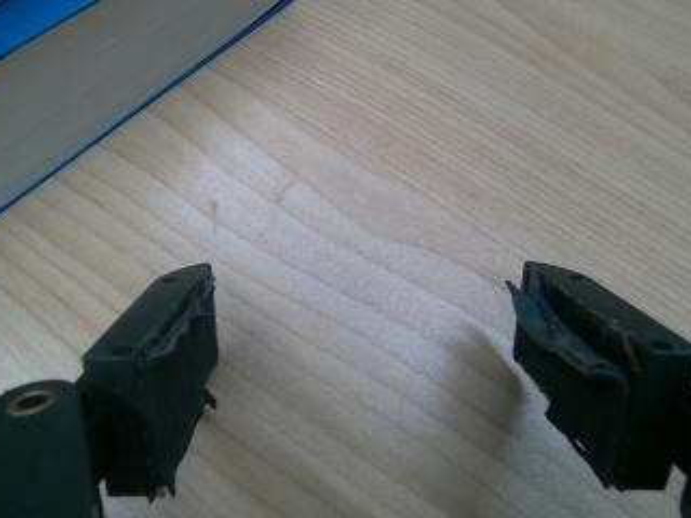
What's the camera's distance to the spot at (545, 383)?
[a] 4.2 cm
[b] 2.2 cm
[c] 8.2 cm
c
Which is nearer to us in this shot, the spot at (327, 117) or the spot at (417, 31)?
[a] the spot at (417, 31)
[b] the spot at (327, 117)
b
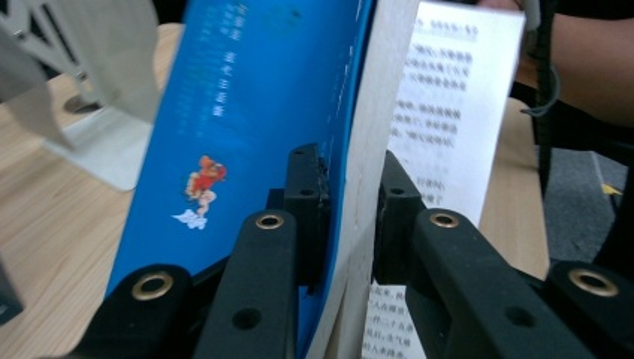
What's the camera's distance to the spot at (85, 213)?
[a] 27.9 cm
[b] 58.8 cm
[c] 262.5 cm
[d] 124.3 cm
a
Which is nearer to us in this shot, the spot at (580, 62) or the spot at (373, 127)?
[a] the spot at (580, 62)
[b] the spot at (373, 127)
b
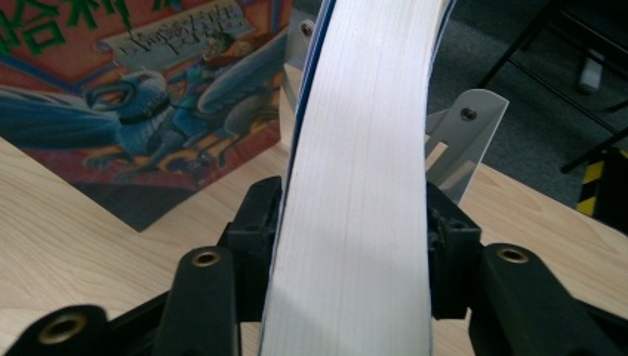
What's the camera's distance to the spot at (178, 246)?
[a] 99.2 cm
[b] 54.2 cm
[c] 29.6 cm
c
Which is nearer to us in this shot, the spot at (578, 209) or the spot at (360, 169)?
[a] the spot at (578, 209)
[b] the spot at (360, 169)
b
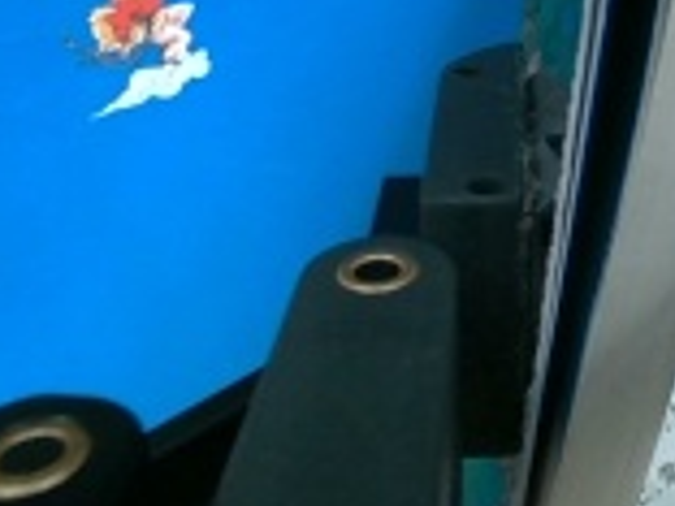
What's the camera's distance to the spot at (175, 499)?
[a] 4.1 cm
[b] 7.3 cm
b
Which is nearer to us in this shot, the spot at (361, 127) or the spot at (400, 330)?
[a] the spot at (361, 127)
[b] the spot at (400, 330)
b
